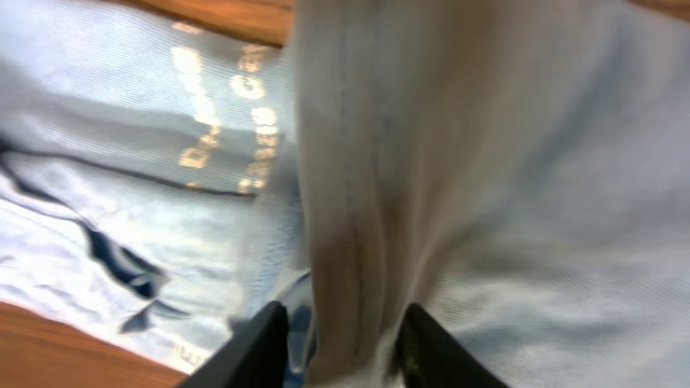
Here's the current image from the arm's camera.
Give me the depth of pixel (662,346). (Unit: millimeters)
112
How far is pixel (184,295) from me, looking through this camera? (Unit: millimeters)
135
Estimate the distance from the camera to pixel (22,142). (Unit: millimeters)
118
pixel (72,257) further than 90mm from cam
Yes or no?
yes
How far is pixel (114,260) from me, looking through this camera? (Unit: millimeters)
121
depth check: pixel (152,334) vs pixel (466,108), which is farther
pixel (152,334)
